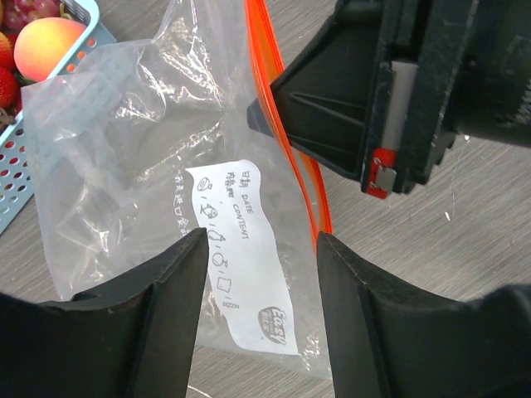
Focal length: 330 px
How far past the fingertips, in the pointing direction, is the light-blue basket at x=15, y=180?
About 5.4 inches
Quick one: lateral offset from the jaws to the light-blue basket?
Left by 9.8 inches
